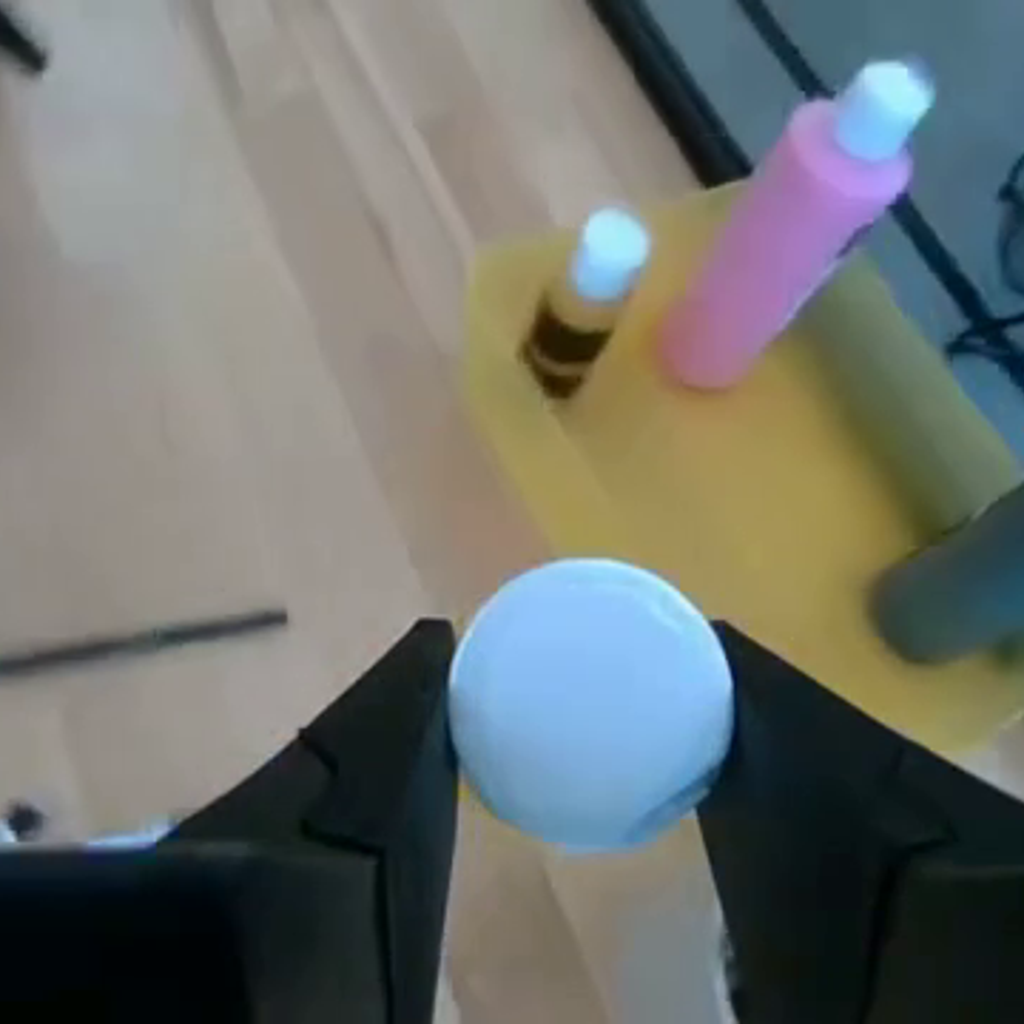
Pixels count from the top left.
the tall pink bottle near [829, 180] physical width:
45 mm
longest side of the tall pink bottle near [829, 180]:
162 mm
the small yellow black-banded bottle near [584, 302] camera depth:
359 mm
